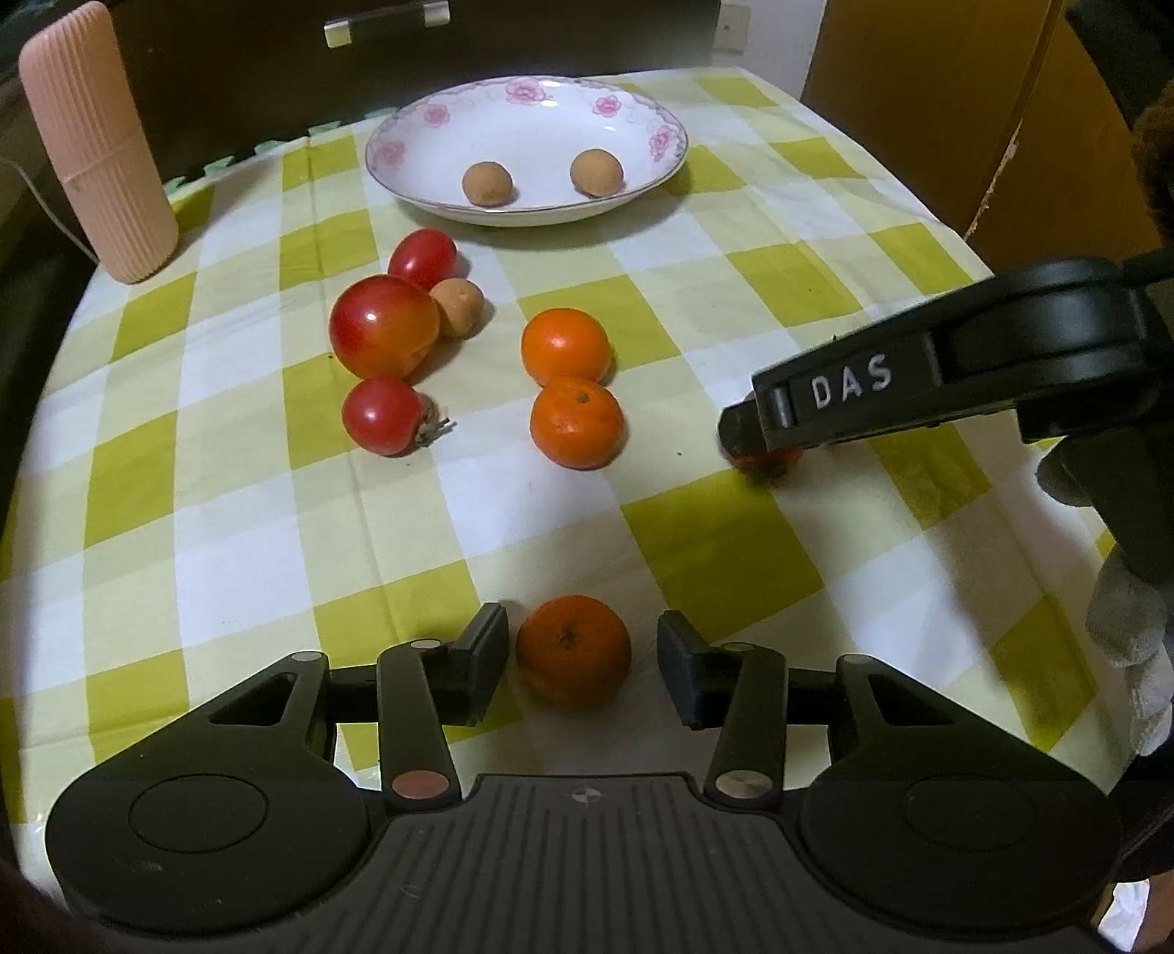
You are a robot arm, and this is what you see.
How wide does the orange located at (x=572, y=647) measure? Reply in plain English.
For the orange located at (x=572, y=647), the width is 3.1 cm.
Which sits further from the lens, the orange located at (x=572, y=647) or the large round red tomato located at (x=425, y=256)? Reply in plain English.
Out of the large round red tomato located at (x=425, y=256) and the orange located at (x=572, y=647), the one further from the camera is the large round red tomato.
